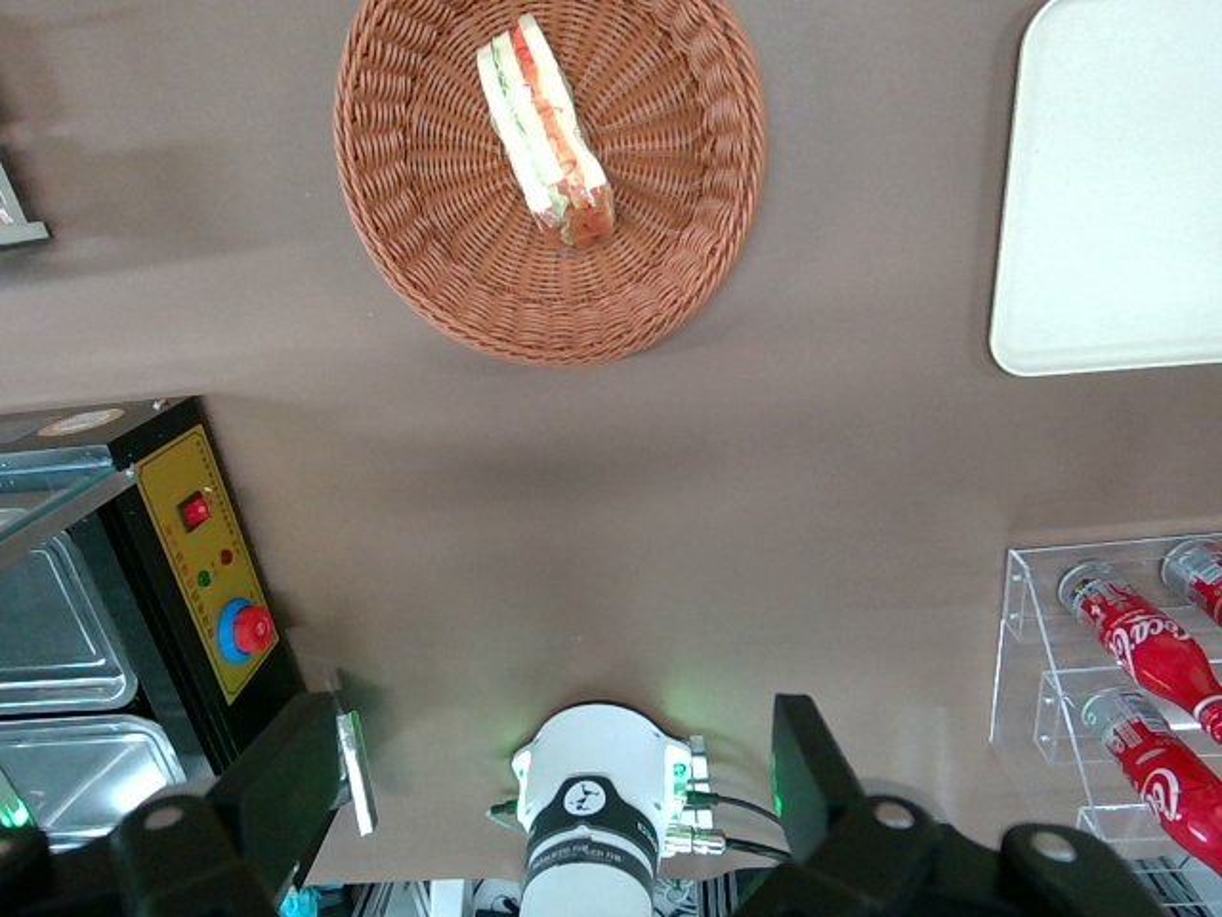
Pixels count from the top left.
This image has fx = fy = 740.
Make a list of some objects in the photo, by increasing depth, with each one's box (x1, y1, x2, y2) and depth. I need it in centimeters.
wrapped sandwich: [477, 13, 615, 248]; 45.4 cm
round wicker basket: [334, 0, 766, 365]; 52.0 cm
red soda bottle: [1083, 688, 1222, 875]; 53.5 cm
white tray: [991, 0, 1222, 376]; 55.3 cm
red soda bottle: [1058, 562, 1222, 743]; 56.7 cm
clear plastic container: [0, 535, 137, 716]; 61.8 cm
clear plastic container: [991, 537, 1222, 906]; 66.6 cm
clear plastic container: [0, 714, 185, 850]; 67.7 cm

